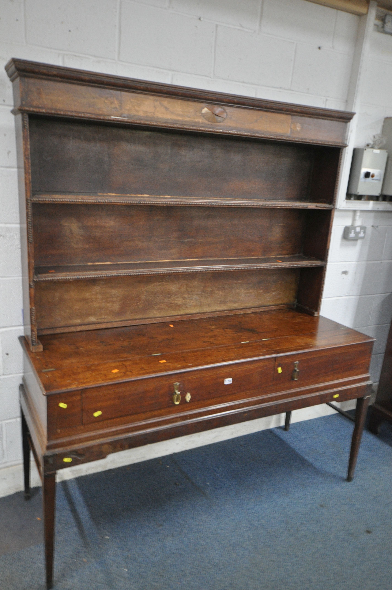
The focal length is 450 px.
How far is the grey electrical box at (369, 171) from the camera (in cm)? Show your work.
Edges: (371, 148), (364, 195)
Real span ≈ 28.4 cm
Apparent span = √((371 - 364)² + (195 - 148)²) = 48 px
Depth = focal length · real span / apparent span = 450 · 28.4 / 48 = 266.2 cm
